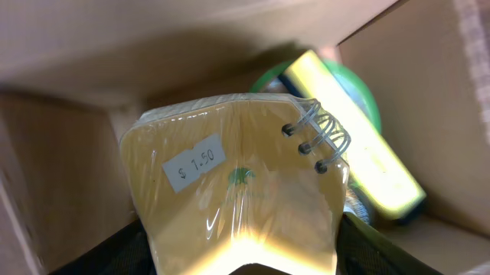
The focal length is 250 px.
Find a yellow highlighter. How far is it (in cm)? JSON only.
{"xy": [392, 189], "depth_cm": 14.9}
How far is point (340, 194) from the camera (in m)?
0.080
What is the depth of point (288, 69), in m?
0.143
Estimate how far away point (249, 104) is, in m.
0.076
